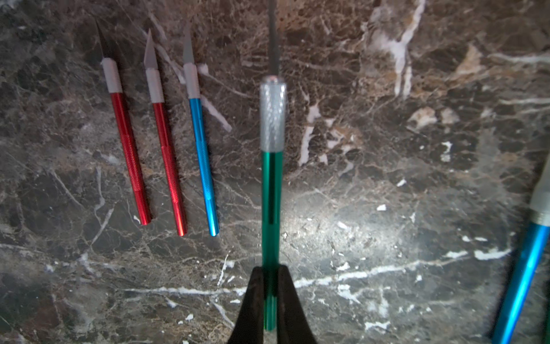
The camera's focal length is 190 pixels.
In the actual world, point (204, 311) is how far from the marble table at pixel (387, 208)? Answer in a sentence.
Measured point to point, point (204, 311) and the marble table at pixel (387, 208) are 6.8 inches apart.
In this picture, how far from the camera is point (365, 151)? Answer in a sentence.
The camera is separated from point (365, 151) by 5.1 inches.
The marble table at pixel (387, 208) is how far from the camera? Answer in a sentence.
Relative to the camera, the marble table at pixel (387, 208) sits at a depth of 5.3 inches.
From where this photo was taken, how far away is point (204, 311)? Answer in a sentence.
The estimated depth of point (204, 311) from the camera is 6.8 inches.
